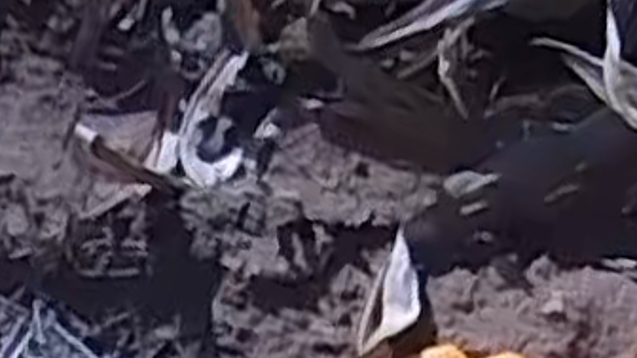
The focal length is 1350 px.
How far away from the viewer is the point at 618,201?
45.66 inches

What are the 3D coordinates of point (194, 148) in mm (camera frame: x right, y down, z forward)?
(-122, -30, 1350)

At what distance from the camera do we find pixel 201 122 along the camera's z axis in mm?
1345

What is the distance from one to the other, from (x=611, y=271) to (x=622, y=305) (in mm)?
70

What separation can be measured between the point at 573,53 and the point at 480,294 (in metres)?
0.22

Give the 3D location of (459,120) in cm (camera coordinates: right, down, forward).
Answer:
(12.8, -5.3, 121.7)

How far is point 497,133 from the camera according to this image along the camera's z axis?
3.923 ft

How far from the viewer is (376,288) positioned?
1.13m

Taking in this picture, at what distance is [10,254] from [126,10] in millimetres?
402

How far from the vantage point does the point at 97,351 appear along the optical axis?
120.2cm

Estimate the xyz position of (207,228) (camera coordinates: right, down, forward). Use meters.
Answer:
(-0.099, 0.044, 1.218)

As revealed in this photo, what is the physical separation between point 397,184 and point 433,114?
0.329 ft

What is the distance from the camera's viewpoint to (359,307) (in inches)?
45.00

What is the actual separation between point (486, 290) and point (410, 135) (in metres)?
0.17

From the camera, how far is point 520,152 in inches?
46.12

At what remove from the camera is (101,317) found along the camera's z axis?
47.92 inches

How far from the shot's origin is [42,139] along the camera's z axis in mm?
1385

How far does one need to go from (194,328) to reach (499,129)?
12.65 inches
